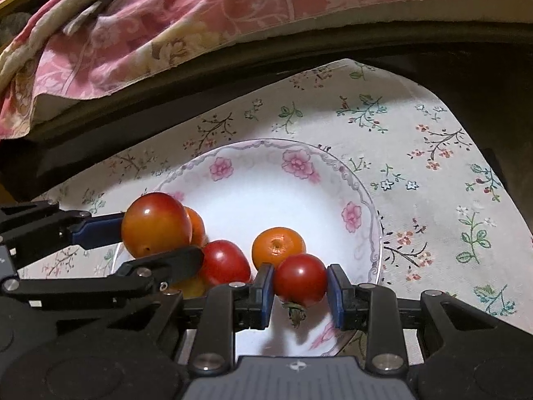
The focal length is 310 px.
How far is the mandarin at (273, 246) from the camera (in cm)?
18.4
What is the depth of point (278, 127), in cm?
28.5
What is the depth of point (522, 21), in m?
0.232
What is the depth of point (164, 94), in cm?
27.6
